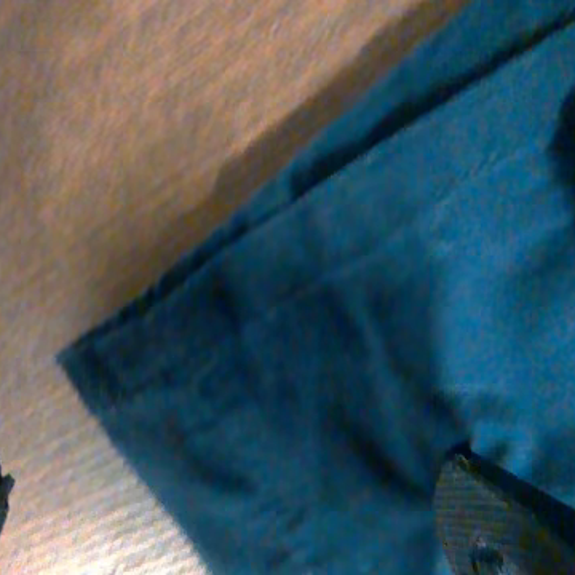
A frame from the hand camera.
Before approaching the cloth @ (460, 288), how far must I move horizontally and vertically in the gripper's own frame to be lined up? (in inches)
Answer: 1.8 in right; 1.2 in up
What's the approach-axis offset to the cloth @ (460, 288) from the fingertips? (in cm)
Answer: about 1.5 cm
